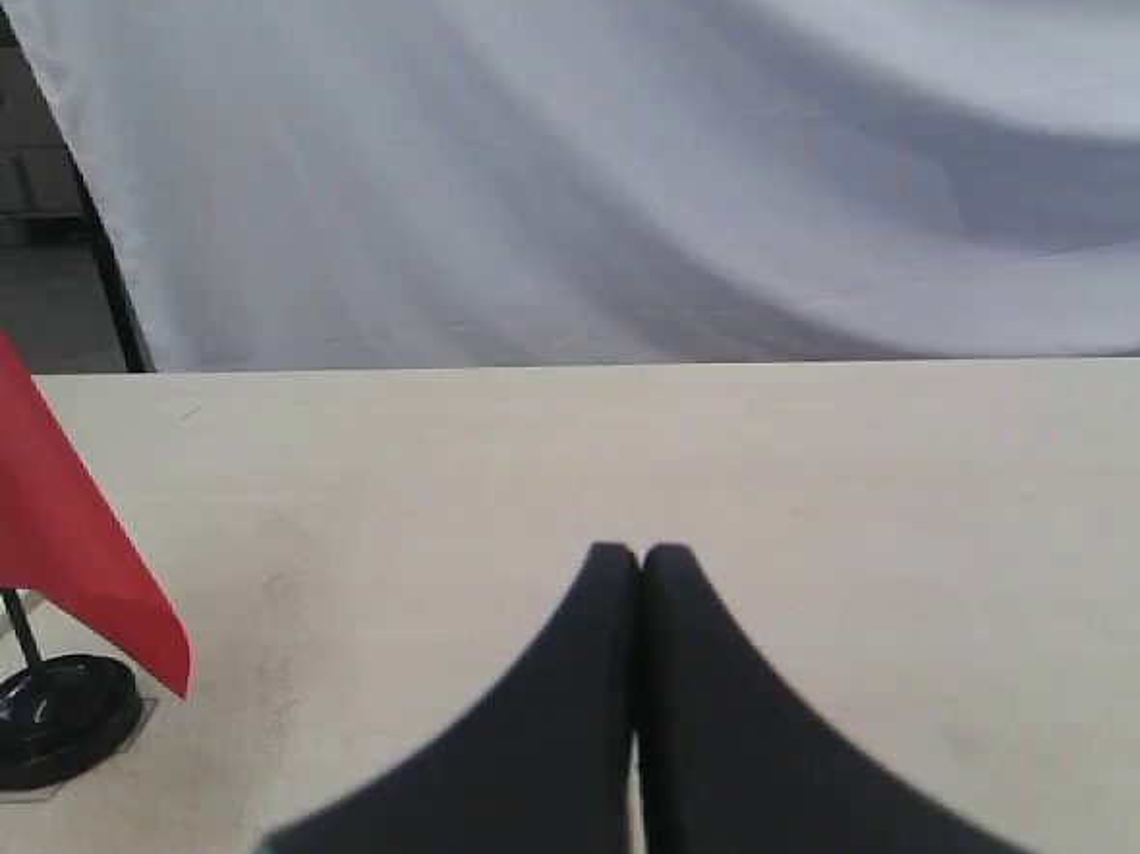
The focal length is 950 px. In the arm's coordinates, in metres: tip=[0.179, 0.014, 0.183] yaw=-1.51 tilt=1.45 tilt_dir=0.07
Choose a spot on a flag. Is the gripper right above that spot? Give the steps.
Flag: pixel (66, 549)
Spot straight below the gripper: below the image
Error right in the image ≈ -0.188 m
Error up in the image ≈ 0.166 m
Image right, in the arm's axes = (cos(yaw), sin(yaw)) = (cos(-1.51), sin(-1.51)) = (0.061, -0.998)
Image up, in the arm's axes = (-sin(yaw), cos(yaw)) = (0.998, 0.061)
Move = error right × image right + error up × image up = -0.188 × (0.061, -0.998) + 0.166 × (0.998, 0.061) = (0.154, 0.198) m
Target = tip + move = (0.179, 0.014) + (0.154, 0.198) = (0.333, 0.212) m
Distance to move = √(0.154² + 0.198²) = 0.251 m
Lined up (within 0.02 m)? 0.251 ≥ 0.02, so no
